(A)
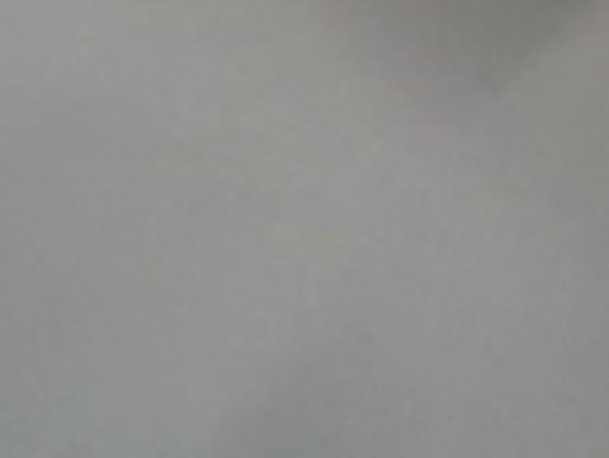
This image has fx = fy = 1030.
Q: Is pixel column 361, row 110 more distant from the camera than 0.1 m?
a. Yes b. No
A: a.
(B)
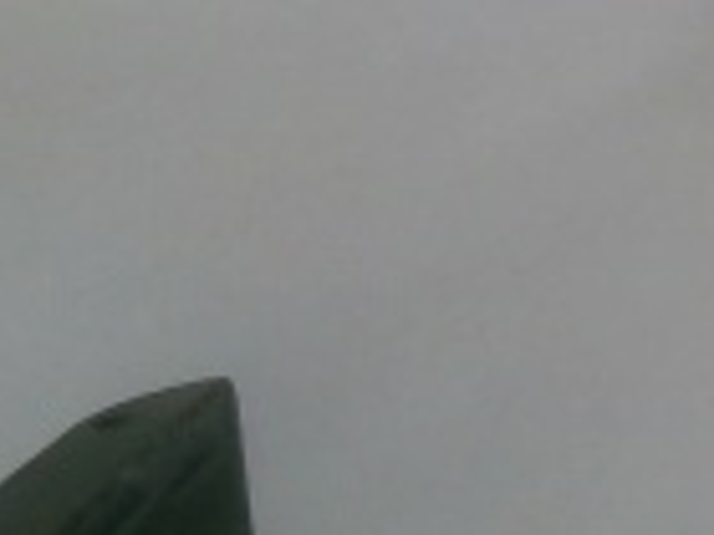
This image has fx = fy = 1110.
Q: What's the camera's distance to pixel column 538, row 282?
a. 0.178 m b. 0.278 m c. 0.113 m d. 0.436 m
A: a.
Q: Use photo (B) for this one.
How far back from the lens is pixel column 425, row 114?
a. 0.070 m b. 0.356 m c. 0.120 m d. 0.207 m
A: d.
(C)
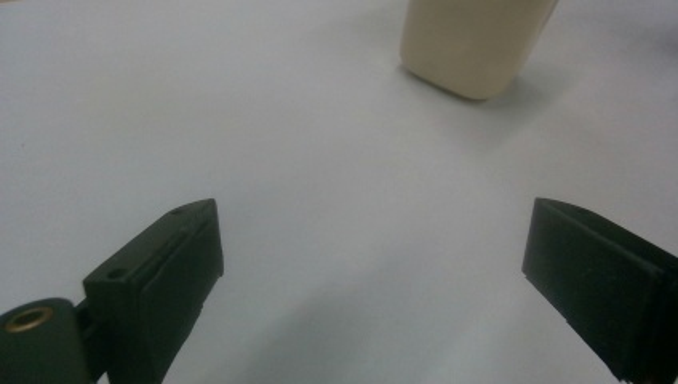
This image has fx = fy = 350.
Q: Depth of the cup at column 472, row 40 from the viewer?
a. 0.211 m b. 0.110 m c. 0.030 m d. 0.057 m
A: a.
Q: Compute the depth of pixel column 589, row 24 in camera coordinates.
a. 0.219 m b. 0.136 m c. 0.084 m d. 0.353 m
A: d.
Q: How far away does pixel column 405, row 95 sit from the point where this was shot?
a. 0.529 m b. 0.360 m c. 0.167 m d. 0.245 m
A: d.
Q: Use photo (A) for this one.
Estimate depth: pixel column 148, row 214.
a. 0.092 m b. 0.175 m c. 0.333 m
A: b.
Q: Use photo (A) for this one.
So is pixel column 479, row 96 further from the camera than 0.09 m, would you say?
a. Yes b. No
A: a.
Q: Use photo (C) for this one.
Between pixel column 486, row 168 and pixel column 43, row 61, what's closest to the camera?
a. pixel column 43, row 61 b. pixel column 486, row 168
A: b.
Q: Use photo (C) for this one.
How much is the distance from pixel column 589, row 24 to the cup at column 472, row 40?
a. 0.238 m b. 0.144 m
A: a.
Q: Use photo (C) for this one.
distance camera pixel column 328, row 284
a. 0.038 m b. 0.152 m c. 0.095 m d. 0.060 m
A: b.
